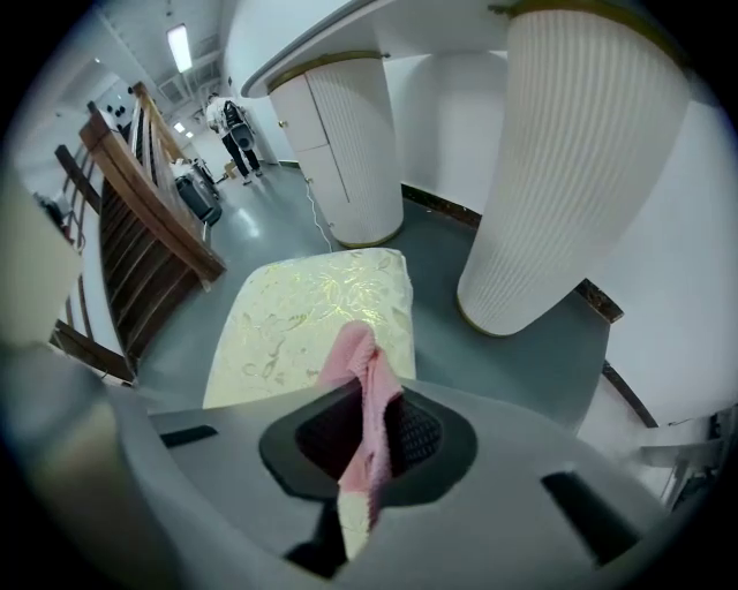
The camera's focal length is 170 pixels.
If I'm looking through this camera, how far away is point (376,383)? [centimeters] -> Maybe 9.4 cm.
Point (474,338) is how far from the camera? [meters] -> Point (474,338) sits about 0.515 m away.
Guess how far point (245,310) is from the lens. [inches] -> About 7.9 in from the camera.
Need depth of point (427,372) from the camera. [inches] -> Its depth is about 19.4 in.
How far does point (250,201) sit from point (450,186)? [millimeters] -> ~2085 mm
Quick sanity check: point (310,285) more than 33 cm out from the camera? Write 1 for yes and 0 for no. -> 0
